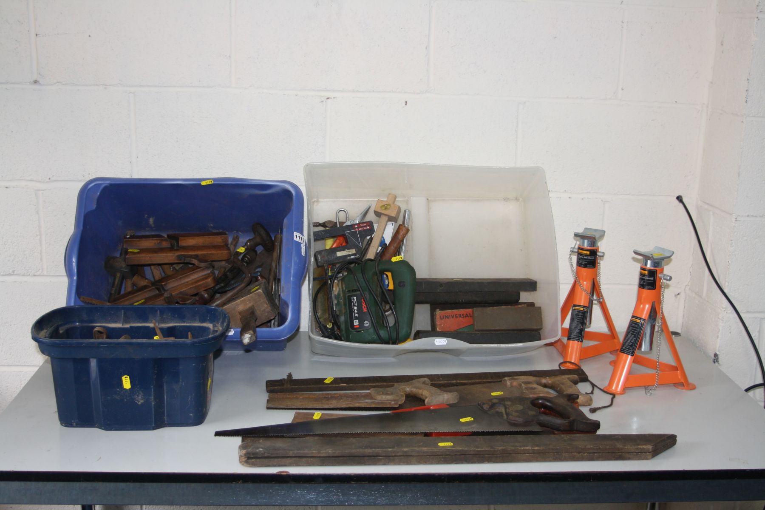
The span of the clear plastic storage box seen at (449,238) from edge to edge is 0.59 m.
The depth of the clear plastic storage box seen at (449,238) is 1.99 m.
The estimated distance from the clear plastic storage box seen at (449,238) to the hand saw seen at (447,418) is 0.53 m.
